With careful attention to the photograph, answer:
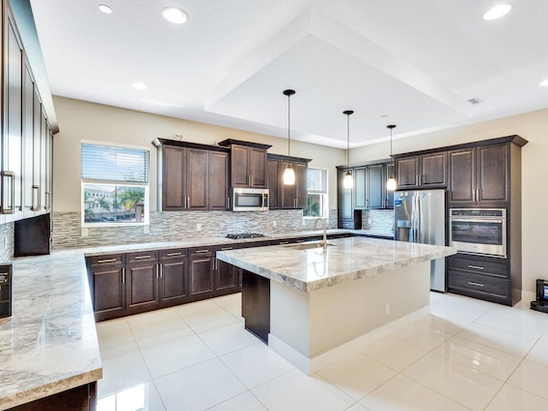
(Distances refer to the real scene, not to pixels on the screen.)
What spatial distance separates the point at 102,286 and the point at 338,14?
12.7 ft

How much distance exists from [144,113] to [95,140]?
82cm

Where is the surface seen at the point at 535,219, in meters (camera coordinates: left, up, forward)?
(-4.05, -0.22, 4.38)

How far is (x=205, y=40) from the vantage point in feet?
8.25

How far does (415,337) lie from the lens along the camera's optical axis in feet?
10.4

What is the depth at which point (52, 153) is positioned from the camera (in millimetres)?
3644

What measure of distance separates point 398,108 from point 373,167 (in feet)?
8.89

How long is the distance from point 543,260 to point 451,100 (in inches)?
114

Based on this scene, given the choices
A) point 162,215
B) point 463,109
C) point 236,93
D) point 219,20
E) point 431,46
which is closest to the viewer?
point 219,20

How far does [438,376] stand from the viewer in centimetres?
243

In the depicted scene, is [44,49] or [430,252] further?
[430,252]

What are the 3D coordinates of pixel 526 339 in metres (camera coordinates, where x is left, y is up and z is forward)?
(-2.79, -1.48, 3.14)

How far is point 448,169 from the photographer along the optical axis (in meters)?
4.84

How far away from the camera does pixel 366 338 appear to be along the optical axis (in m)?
2.99

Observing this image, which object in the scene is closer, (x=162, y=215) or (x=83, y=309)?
(x=83, y=309)

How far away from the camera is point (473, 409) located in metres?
2.05

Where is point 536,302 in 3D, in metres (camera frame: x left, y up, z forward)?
(-3.79, -1.40, 4.08)

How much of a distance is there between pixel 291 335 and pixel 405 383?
1.01 metres

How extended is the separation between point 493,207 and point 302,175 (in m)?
3.36

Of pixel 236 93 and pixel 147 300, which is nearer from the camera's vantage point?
pixel 236 93

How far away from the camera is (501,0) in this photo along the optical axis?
2.05m

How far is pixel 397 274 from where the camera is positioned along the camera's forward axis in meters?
3.42

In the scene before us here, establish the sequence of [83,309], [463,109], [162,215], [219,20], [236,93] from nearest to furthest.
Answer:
[83,309], [219,20], [236,93], [463,109], [162,215]
